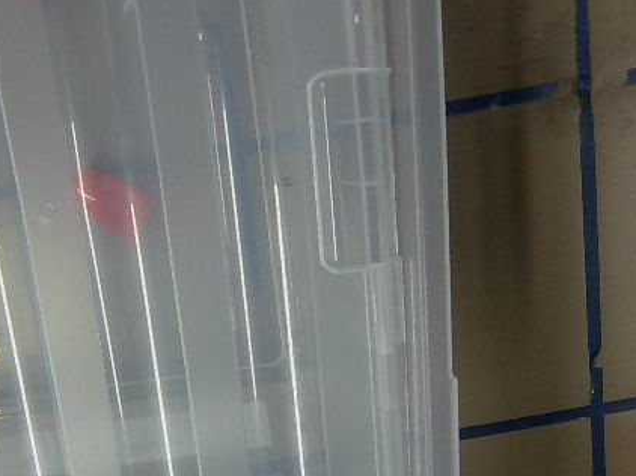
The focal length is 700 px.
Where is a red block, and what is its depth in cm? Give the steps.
Pixel: (103, 202)
Edge pixels: (101, 223), (122, 180)
Size in the image = sqrt((122 - 101)^2 + (223 - 180)^2) = 48 px
Real size ≈ 2.7 cm
Depth = focal length * real size / size in the image = 700 * 2.7 / 48 = 39.4 cm
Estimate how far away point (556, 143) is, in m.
0.478
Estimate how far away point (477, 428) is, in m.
0.531
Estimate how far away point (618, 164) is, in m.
0.483
